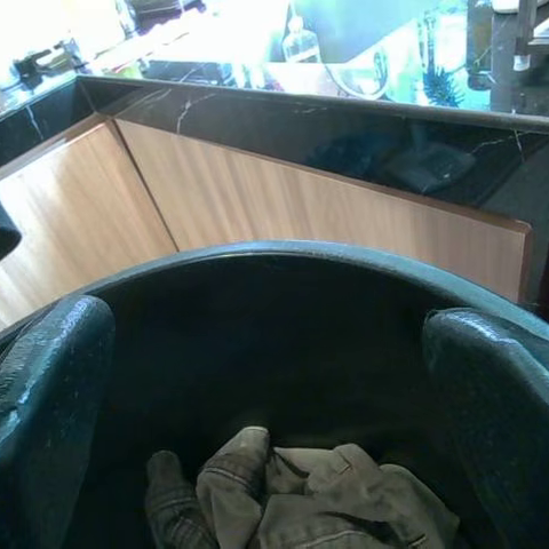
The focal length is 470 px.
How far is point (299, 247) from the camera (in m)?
0.204
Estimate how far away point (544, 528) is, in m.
0.066
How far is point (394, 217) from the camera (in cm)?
53.6
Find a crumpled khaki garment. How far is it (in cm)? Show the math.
Position in the image: (318, 492)
Edge pixels: (148, 487), (428, 487)
Apparent size = 428 - 148 = 280 px
Physical size ≈ 15.8 cm
Distance = focal length · physical size / apparent size = 470 · 15.8 / 280 = 26.5 cm
